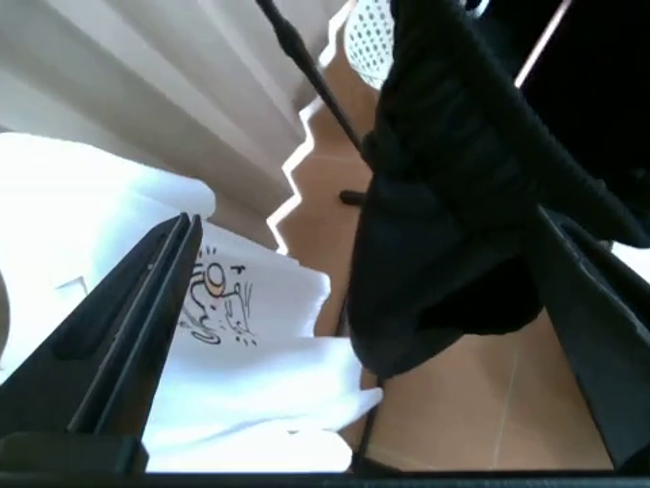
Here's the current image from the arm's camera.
how far away is the surface at <309, 349> from the camera in this shot
Tell me briefly. Answer: Close to 74.1 centimetres.
Calculate the distance from the surface at <475, 396> to the surface at <530, 462>. Tell me briefly. Answer: Close to 19.2 centimetres.
Depth estimate for the surface at <190, 334>, please. Tell me briefly. Answer: Approximately 51.9 centimetres.
How much farther from the viewer is the surface at <299, 137> than the surface at <475, 396>? Tell me briefly. Answer: Approximately 31.3 centimetres.
